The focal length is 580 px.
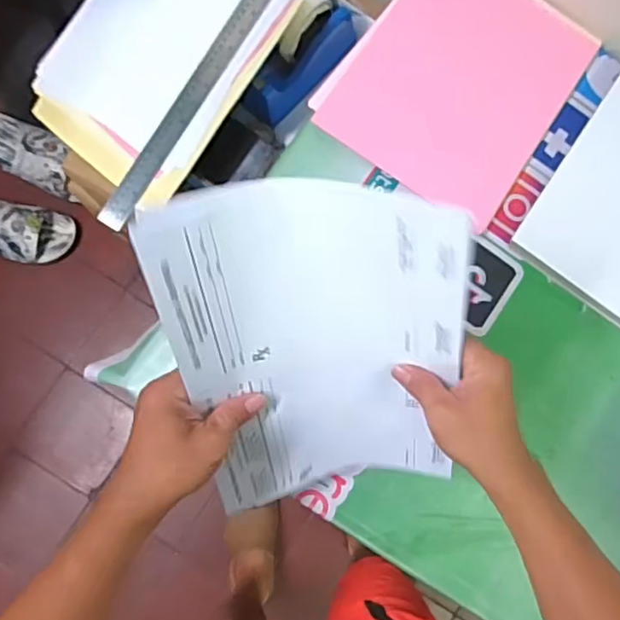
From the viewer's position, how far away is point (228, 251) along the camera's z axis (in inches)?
15.13

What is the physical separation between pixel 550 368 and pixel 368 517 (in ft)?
0.816

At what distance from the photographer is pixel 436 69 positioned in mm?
670

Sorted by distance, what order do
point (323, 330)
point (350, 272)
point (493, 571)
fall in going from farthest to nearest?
point (493, 571) > point (323, 330) > point (350, 272)

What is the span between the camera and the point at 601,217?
612 millimetres

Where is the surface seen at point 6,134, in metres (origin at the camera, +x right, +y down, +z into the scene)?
(-0.594, -0.339, 1.326)

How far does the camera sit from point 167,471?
410 millimetres

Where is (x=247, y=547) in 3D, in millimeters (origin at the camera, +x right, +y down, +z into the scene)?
(-131, 504, 1200)

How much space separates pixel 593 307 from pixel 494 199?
162 mm

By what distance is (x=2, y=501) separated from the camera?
4.110ft

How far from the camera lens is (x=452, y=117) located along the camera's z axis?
66.2 centimetres

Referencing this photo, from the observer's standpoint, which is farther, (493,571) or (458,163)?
(458,163)

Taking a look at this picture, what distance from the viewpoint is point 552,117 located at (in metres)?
0.648

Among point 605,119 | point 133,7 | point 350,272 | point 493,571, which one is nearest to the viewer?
point 350,272

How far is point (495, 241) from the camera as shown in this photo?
614mm

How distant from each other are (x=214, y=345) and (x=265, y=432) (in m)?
0.101

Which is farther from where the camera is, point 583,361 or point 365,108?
point 365,108

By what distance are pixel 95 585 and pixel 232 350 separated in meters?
0.175

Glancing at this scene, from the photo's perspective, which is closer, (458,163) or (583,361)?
(583,361)

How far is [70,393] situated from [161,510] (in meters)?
0.994

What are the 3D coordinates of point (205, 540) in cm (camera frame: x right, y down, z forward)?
(-22.5, 50.7, 125.6)

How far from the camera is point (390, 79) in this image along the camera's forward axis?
66.6 cm

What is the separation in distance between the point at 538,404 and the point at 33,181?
3.631 feet
